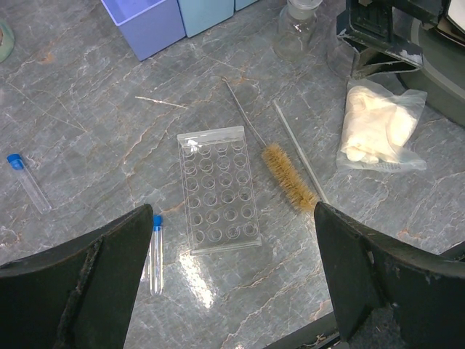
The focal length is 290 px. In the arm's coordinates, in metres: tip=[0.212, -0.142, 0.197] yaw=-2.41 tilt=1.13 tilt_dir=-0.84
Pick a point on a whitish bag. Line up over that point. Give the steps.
Whitish bag: at (381, 119)
Going straight down, the gripper lands at: (235, 231)
Gap right in the image ~ 0.172 m
Gap up in the image ~ 0.126 m
Image right, in the arm's axes = (cos(yaw), sin(yaw)) = (cos(-2.41), sin(-2.41)) = (-0.744, -0.668)
Image up, in the arm's axes = (-sin(yaw), cos(yaw)) = (0.668, -0.744)
Move = gap right * image right + gap up * image up = 0.172 * (-0.744, -0.668) + 0.126 * (0.668, -0.744) = (-0.044, -0.209) m
Goal = tip + move = (0.212, -0.142) + (-0.044, -0.209) = (0.168, -0.351) m
Distance to move = sqrt((-0.044)**2 + (-0.209)**2) = 0.214 m
Lined up before moving (within 0.02 m)? 0.214 >= 0.02, so no
